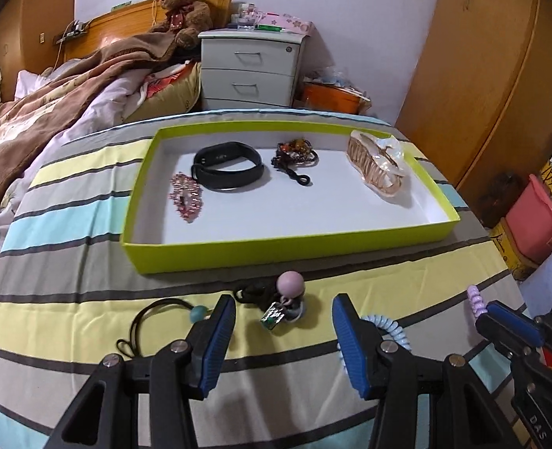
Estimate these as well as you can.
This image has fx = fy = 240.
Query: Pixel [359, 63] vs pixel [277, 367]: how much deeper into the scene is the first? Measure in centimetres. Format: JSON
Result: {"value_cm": 93}
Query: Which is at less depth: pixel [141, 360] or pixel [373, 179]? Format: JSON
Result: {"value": "pixel [141, 360]"}
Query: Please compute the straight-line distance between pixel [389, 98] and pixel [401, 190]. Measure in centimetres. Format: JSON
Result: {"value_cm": 127}
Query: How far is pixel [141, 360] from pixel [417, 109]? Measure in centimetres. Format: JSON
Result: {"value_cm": 130}
